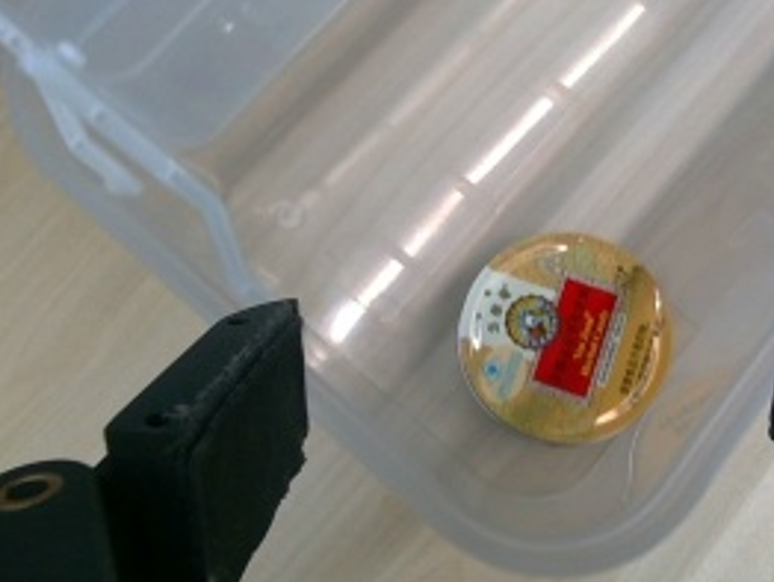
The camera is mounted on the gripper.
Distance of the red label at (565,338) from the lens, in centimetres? 20.9 centimetres
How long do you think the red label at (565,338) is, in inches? 1.4 inches
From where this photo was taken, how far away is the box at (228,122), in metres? 0.257 metres
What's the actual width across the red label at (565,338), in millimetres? 15 millimetres
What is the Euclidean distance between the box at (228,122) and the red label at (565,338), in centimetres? 16.1 centimetres
